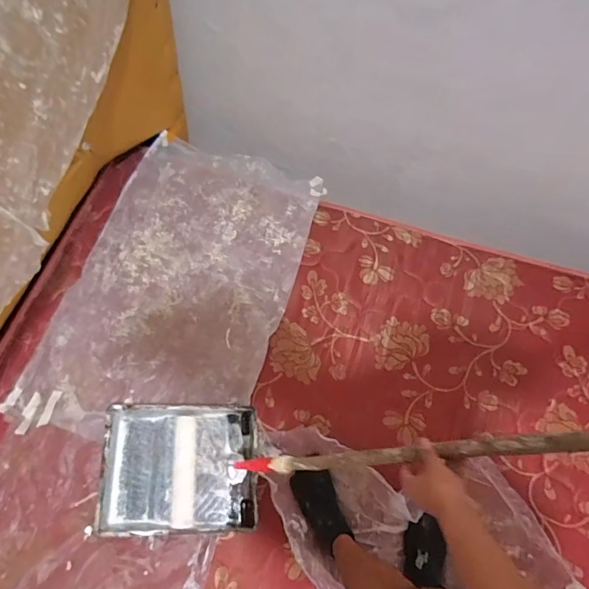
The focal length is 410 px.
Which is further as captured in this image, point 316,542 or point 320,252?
point 320,252

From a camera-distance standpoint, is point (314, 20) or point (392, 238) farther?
point (392, 238)

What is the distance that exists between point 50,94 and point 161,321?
21.79 inches

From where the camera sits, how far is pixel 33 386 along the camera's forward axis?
933mm

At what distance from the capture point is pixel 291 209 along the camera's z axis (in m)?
1.24

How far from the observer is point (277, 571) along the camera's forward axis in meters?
0.87

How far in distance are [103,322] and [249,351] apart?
38.7 cm

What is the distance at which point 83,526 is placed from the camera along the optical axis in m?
0.82

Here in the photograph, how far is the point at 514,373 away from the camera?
1099 millimetres

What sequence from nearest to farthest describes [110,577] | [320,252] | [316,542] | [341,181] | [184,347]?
1. [110,577]
2. [316,542]
3. [184,347]
4. [320,252]
5. [341,181]

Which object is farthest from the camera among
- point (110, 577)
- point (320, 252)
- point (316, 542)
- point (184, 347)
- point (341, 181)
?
point (341, 181)

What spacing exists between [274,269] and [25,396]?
0.72m

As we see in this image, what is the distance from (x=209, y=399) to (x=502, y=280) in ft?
2.86

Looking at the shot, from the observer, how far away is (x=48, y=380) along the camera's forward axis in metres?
0.94

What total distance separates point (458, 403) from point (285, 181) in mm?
797

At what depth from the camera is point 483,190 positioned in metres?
1.41

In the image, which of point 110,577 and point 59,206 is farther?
point 59,206

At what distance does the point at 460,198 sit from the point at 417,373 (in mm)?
673

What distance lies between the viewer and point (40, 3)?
0.65 meters

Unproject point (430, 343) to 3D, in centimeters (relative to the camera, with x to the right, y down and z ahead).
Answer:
(35.7, 13.7, 112.4)

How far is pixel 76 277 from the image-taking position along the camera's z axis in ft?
3.50

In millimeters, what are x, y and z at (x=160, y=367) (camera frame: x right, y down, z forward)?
(-347, 189, 1004)

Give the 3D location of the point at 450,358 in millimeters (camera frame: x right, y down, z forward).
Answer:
(405, 175, 1112)
